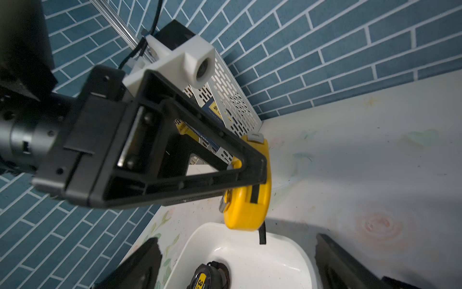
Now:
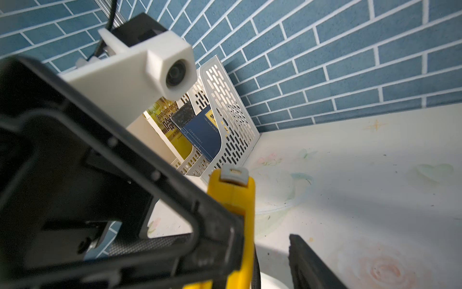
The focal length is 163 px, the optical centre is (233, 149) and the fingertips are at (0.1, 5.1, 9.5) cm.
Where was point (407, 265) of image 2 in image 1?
[395, 217]
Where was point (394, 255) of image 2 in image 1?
[385, 210]
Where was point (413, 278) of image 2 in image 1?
[400, 225]
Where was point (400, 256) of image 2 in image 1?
[390, 211]
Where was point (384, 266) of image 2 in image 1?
[376, 220]
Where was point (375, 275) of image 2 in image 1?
[368, 228]
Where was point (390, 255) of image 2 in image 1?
[381, 211]
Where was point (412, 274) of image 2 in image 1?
[400, 223]
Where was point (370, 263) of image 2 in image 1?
[364, 219]
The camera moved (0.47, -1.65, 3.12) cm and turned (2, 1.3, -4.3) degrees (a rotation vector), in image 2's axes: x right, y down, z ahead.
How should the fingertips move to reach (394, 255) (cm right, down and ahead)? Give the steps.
Same point in image 1: (385, 210)
Lens distortion: small, but non-square pixels can throw off triangulation
Depth ≈ 19.5 cm
Right of the camera ≈ 19.5 cm
Down from the camera ≈ 11.8 cm
From the fingertips = (right, down, depth) − fingertips = (19.5, 11.8, 19.5) − (0.1, 5.1, 9.5) = (19.4, 6.7, 10.0) cm
Would the fingertips close on that exact spot? no
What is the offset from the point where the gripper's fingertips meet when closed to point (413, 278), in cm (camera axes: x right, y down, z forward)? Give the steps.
Same point in image 1: (400, 225)
Lens distortion: small, but non-square pixels can throw off triangulation
Depth ≈ 17.5 cm
Right of the camera ≈ 19.5 cm
Down from the camera ≈ 12.9 cm
From the fingertips = (right, down, depth) − fingertips = (19.5, 12.9, 17.5) − (0.1, 5.1, 9.5) = (19.4, 7.8, 8.0) cm
Would the fingertips close on that exact spot? no
